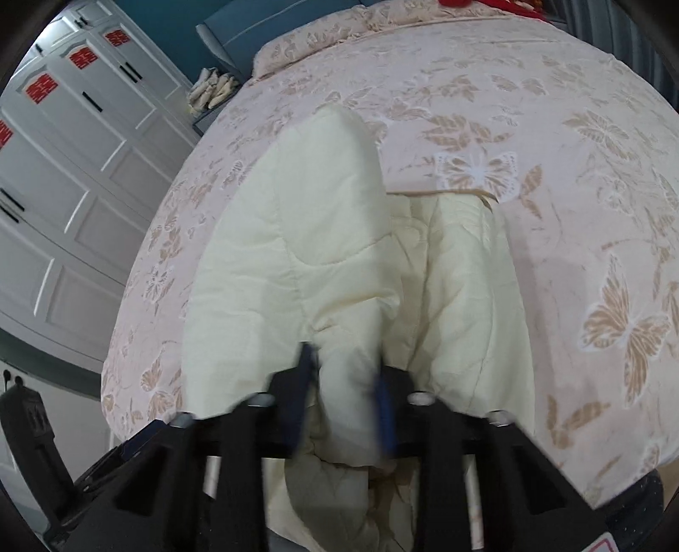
Question: For this photo, is the surface at column 472, row 435 or the surface at column 464, row 81 closer to the camera?
Answer: the surface at column 472, row 435

Question: Find the depth of the surface at column 158, row 201. Use inches.
Answer: 47.7 inches

Question: How big is the depth gap between the surface at column 175, row 374 and the surface at column 393, row 411? Use inches.
Answer: 9.7 inches

